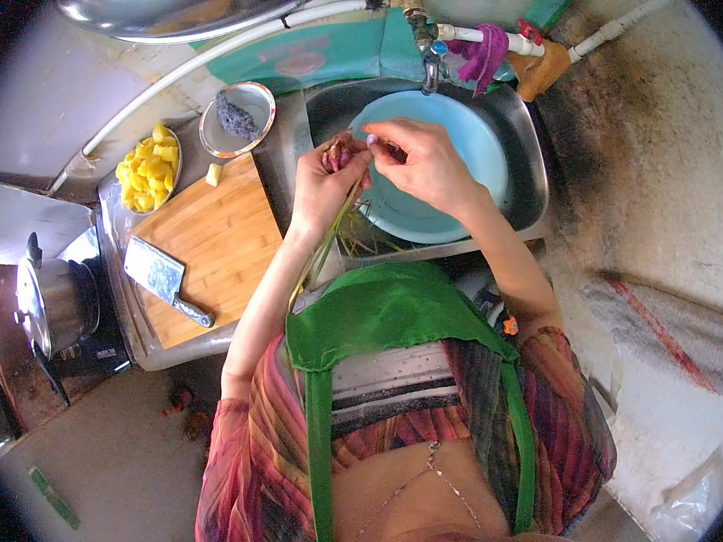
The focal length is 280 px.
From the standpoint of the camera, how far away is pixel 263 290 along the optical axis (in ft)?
0.96

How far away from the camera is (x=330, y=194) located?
0.856 ft

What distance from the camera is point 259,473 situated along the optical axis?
0.16m

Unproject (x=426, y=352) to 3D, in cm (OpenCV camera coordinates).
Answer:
(5.2, 6.5, 21.0)

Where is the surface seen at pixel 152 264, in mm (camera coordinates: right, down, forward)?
(-445, -16, 469)

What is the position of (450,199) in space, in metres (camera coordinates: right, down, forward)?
(0.085, -0.070, 0.251)

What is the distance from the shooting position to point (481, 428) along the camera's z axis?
165 millimetres

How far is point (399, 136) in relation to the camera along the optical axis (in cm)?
23.0

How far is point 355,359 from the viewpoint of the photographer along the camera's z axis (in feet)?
0.71

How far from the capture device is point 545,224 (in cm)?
49.1

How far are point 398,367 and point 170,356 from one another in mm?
615

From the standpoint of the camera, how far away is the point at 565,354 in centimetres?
22.8

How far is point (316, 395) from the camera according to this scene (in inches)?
7.59

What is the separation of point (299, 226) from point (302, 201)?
0.03 meters
